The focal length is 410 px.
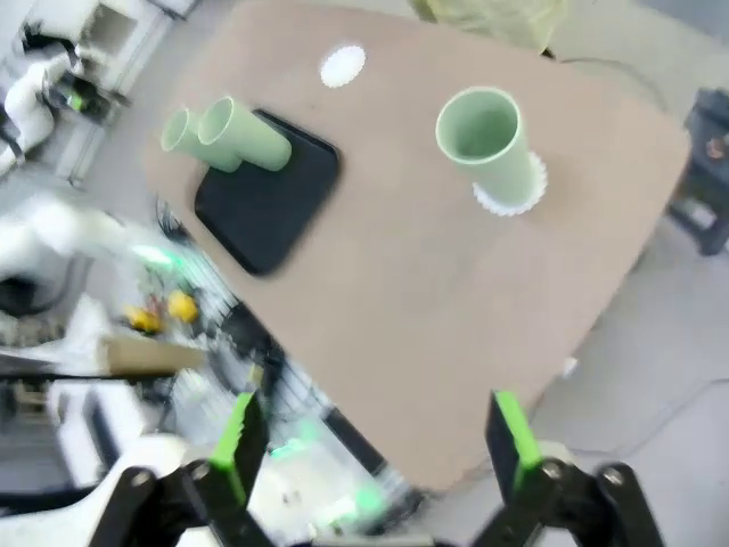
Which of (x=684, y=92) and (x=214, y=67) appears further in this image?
(x=684, y=92)

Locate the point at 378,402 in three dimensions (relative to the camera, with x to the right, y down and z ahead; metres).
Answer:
(0.017, 0.153, 0.553)

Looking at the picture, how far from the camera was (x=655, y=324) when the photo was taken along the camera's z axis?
3.618 feet

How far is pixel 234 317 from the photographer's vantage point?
0.90m

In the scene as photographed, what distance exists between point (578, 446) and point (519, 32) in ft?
3.98

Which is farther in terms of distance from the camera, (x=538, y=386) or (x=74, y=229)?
(x=74, y=229)

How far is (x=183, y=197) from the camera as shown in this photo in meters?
0.86

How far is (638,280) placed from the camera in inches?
45.26

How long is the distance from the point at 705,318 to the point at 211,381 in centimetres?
147.2

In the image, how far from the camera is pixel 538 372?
1.513 ft

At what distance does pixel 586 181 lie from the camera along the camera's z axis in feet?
1.50

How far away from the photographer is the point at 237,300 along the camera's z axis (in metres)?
0.91

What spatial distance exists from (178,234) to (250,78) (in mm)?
476

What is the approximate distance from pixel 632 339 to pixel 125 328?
156.3 cm

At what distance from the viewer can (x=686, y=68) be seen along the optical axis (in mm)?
1046

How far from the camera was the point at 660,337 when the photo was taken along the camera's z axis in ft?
3.57

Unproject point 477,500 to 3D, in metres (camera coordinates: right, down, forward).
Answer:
(0.389, 0.731, 1.281)

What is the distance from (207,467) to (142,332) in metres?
1.07

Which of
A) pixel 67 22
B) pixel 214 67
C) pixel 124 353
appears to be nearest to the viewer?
pixel 124 353

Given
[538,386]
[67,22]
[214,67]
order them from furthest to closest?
[67,22] > [214,67] > [538,386]

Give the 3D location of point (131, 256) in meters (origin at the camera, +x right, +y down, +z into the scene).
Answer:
(-0.632, -0.091, 0.991)

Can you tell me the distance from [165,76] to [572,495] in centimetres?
373.6
